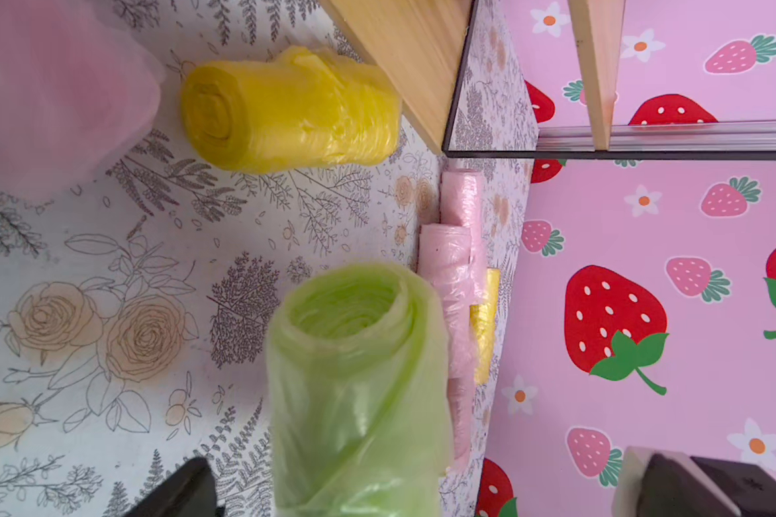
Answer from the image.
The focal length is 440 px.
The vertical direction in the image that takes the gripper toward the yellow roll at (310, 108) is up.
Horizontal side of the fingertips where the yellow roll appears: left
